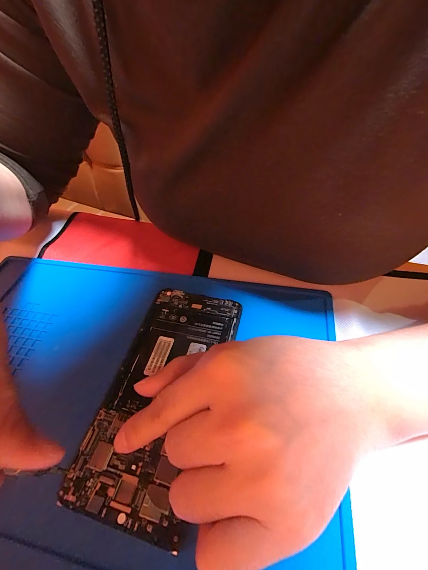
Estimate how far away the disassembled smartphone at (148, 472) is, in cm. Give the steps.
Edge pixels: (220, 298), (116, 529)
True size across the view: about 17.0 cm
Size in pixels = sqrt((220 - 116)^2 + (529 - 298)^2) = 253 px
Focal length: about 260 px
Distance from the camera = focal length * true size / size in pixels = 260 * 17.0 / 253 = 17.5 cm
